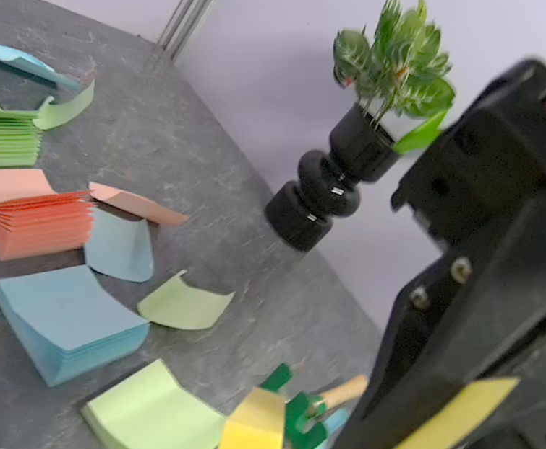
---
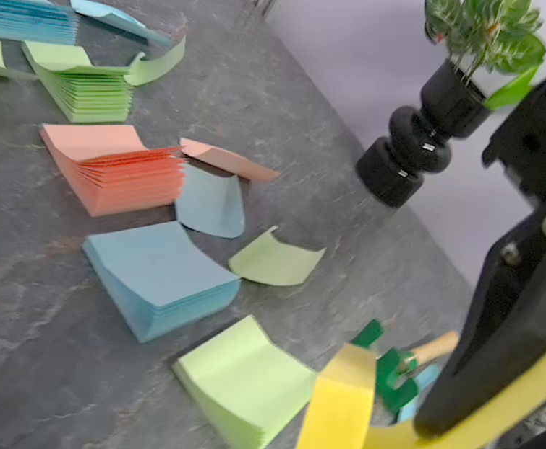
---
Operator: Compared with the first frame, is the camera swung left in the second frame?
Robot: yes
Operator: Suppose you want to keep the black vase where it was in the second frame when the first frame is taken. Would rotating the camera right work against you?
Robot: yes
